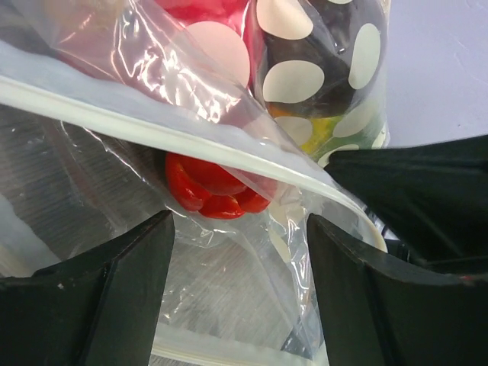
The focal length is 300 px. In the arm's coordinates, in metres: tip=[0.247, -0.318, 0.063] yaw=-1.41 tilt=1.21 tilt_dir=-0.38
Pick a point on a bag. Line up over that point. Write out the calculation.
Bag: at (73, 182)
Going straight down, the gripper lands at: (204, 216)
Offset right in the picture ~ -0.058 m
Offset up in the picture ~ 0.016 m
Picture right, in the arm's axes = (cos(yaw), sin(yaw)) = (cos(-1.41), sin(-1.41)) = (0.160, -0.987)
Picture up, in the arm's axes = (-sin(yaw), cos(yaw)) = (0.987, 0.160)
Move = offset right * picture right + offset up * picture up = -0.058 * (0.160, -0.987) + 0.016 * (0.987, 0.160) = (0.007, 0.060) m
New position = tip + move = (0.247, -0.318) + (0.007, 0.060) = (0.254, -0.258) m
Length of the move = sqrt(0.007**2 + 0.060**2) = 0.060 m
Lined up to begin with (within 0.02 m)? 0.060 >= 0.02, so no
